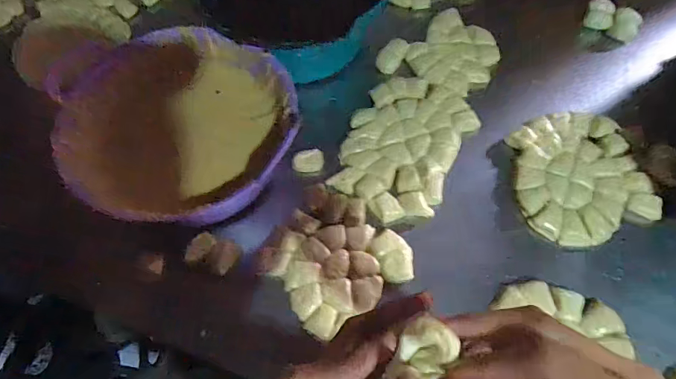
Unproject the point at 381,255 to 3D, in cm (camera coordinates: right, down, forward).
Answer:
(5.6, 8.4, 53.4)

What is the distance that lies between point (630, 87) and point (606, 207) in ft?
0.770

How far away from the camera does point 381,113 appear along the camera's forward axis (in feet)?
2.082

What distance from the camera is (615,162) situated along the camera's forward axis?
58.9cm

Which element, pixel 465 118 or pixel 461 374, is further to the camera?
pixel 465 118

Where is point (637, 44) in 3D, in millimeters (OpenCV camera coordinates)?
(501, -243, 703)

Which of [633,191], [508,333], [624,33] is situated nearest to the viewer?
[508,333]

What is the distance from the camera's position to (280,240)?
1.772 feet

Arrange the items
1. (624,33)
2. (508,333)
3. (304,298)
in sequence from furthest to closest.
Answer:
(624,33) → (304,298) → (508,333)

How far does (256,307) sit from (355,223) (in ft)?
0.539

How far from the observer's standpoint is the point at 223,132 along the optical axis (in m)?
0.580

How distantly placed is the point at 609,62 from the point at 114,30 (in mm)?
842

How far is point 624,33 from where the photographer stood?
2.333ft

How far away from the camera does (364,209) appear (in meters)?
0.566

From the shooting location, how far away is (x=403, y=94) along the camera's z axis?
655 millimetres

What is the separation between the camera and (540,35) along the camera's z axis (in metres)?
0.730

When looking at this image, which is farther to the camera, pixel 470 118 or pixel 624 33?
pixel 624 33

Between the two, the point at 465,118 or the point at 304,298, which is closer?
the point at 304,298

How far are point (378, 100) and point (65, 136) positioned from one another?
0.425 meters

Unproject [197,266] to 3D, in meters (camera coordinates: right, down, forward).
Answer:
(-0.180, 0.098, 0.533)

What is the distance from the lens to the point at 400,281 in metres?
0.524

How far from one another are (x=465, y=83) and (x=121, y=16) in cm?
61.2

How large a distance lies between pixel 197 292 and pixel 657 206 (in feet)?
2.008
